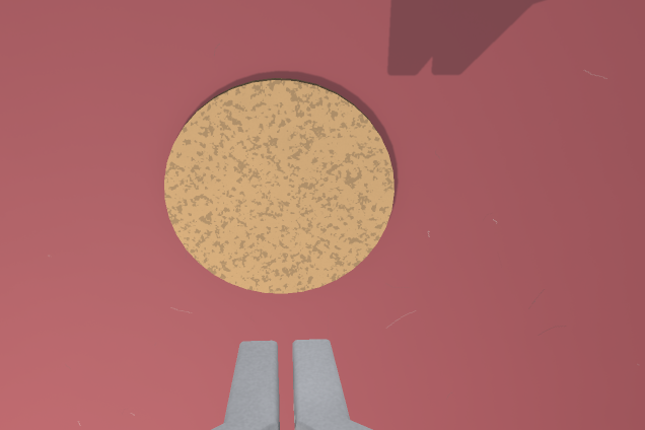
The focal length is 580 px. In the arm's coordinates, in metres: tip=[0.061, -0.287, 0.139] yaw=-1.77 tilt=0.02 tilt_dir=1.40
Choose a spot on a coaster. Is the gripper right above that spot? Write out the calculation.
Coaster: pixel (279, 186)
Going straight down, the gripper lands at: (285, 218)
Gap right in the picture ≈ -0.003 m
Gap up in the picture ≈ 0.015 m
Picture right, in the arm's axes = (cos(yaw), sin(yaw)) = (cos(-1.77), sin(-1.77)) = (-0.198, -0.980)
Picture up, in the arm's axes = (-sin(yaw), cos(yaw)) = (0.980, -0.198)
Move = gap right × picture right + gap up × picture up = -0.003 × (-0.198, -0.980) + 0.015 × (0.980, -0.198) = (0.015, 0.000) m
Target = tip + move = (0.061, -0.287) + (0.015, 0.000) = (0.076, -0.287) m
Length of the move = √(0.015² + 0.000²) = 0.015 m
Lined up (within 0.02 m)? 0.015 < 0.02, so yes
